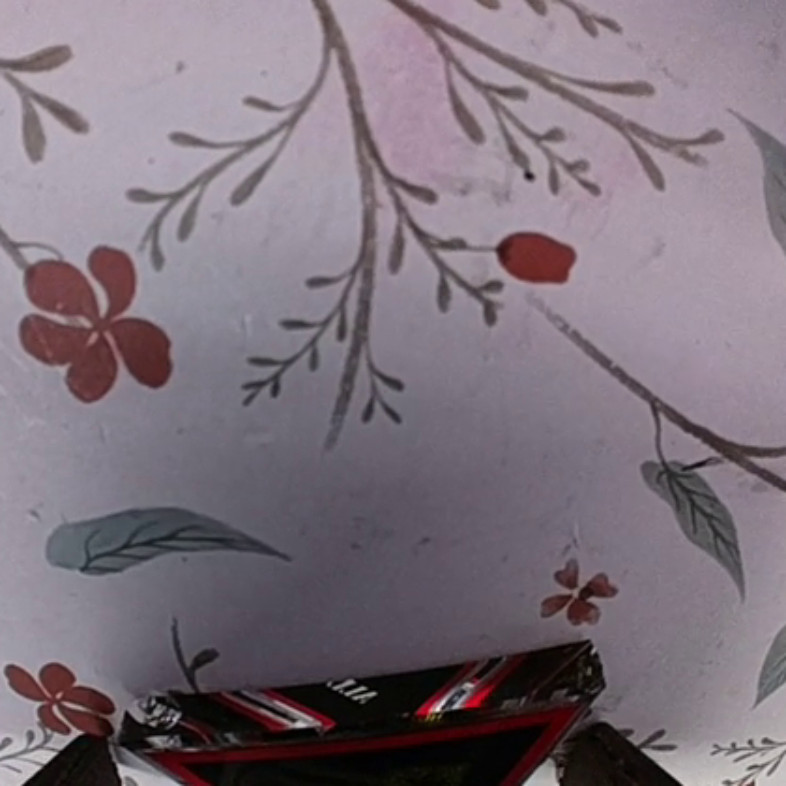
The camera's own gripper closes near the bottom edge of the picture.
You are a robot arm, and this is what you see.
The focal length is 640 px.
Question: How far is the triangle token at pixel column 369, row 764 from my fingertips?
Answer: 0.014 meters away.

